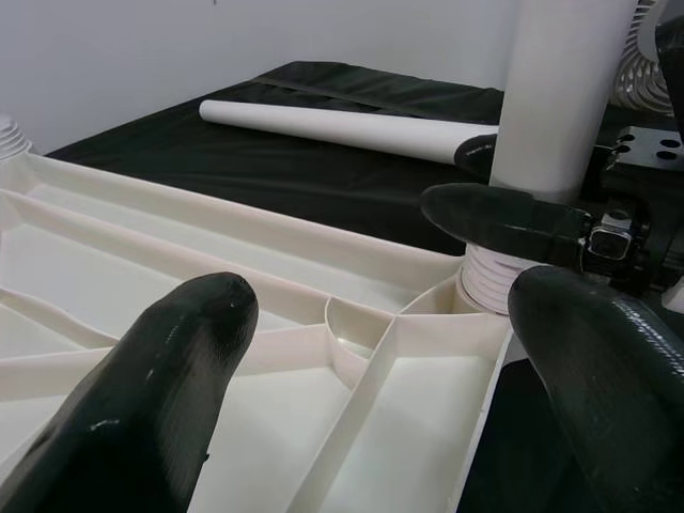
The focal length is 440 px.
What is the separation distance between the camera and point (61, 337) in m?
0.24

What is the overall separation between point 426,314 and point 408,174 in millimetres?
173

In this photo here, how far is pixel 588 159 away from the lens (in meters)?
0.17

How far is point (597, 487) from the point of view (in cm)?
7.0

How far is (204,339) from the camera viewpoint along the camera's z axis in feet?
0.24

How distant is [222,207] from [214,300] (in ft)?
0.73

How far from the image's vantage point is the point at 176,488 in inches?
2.52

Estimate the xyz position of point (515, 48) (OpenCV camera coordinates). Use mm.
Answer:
(64, -77, 162)

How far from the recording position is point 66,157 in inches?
16.87

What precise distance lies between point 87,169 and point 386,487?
0.33 meters

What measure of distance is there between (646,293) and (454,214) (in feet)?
0.24

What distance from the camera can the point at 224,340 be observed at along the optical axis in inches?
3.28

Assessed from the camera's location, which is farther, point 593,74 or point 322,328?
point 322,328

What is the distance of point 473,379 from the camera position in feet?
0.63

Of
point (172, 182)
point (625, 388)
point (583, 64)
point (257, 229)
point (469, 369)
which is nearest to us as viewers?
point (625, 388)

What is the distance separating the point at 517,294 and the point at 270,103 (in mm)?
482

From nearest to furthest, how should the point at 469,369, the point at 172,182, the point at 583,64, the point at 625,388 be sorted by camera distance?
the point at 625,388, the point at 583,64, the point at 469,369, the point at 172,182

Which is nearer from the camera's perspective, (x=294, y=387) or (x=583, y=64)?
(x=583, y=64)

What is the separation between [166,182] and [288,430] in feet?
0.89

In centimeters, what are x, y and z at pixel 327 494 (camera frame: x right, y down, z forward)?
(-0.6, 8.9, 16.0)

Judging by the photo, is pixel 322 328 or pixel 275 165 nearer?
pixel 322 328

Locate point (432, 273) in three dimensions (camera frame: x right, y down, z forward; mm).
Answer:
(49, 10, 242)

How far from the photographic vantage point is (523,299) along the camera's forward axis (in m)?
0.10
